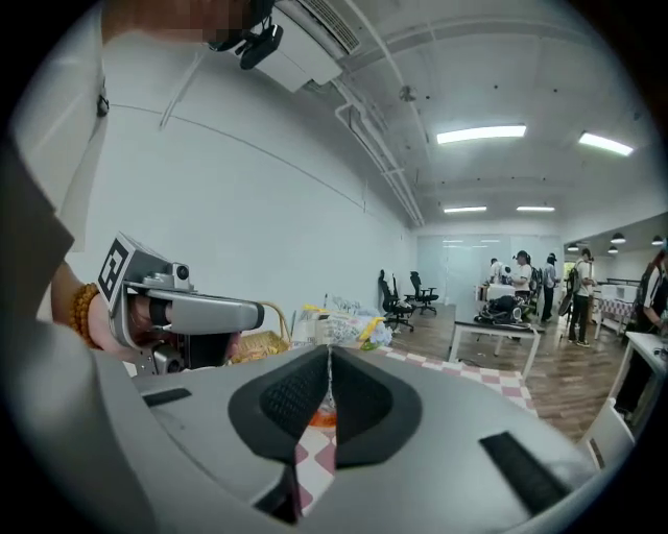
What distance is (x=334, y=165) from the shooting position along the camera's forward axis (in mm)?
1782

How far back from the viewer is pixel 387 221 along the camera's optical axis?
314.8 centimetres

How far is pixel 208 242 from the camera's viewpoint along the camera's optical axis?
2.804 feet

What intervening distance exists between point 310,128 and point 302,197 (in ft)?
2.937

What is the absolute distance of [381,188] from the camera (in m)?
2.900

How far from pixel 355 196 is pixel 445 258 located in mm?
3693

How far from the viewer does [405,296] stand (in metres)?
2.976

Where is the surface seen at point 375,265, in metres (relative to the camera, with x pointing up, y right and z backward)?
(0.011, 0.785, -2.728)

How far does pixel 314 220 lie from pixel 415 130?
8.355 feet

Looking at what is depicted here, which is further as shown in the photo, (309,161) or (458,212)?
(458,212)

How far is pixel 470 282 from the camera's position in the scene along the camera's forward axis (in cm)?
355.3

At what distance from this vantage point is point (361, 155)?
7.526ft

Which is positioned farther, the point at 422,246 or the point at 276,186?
the point at 422,246

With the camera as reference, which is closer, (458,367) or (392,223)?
(458,367)

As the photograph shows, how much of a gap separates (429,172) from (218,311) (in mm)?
4584

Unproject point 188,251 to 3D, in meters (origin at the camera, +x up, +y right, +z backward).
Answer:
(0.087, -0.870, -0.761)

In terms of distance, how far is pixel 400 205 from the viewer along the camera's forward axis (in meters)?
3.919

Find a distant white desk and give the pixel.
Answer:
[491,329]
